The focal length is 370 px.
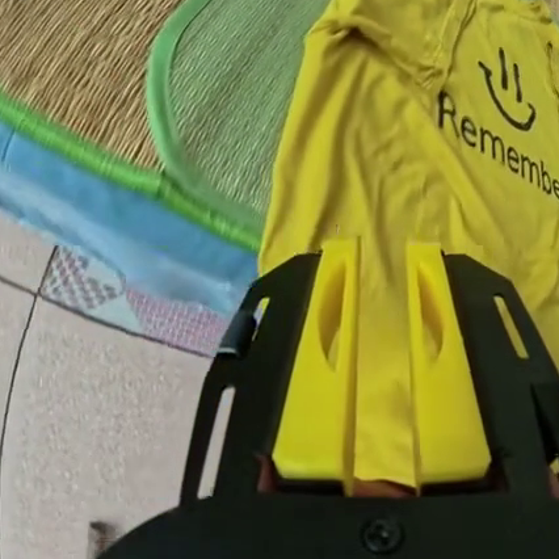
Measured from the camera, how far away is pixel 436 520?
0.047m

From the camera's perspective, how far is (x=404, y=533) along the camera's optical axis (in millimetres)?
47

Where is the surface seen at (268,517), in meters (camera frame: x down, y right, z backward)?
(0.038, -0.004, -0.054)

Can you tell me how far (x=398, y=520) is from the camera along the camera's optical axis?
48mm

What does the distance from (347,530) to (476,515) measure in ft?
0.067

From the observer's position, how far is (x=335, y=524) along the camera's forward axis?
50mm

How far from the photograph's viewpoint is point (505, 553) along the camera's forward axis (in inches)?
1.54

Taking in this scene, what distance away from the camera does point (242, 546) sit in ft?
0.166

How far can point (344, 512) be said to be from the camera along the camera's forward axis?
2.03 inches

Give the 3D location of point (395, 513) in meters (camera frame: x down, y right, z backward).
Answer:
(0.037, 0.016, -0.049)

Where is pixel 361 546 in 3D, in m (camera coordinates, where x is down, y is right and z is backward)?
(0.040, 0.010, -0.047)

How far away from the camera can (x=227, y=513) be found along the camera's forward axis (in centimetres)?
5.6

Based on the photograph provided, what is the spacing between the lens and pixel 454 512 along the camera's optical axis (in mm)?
47
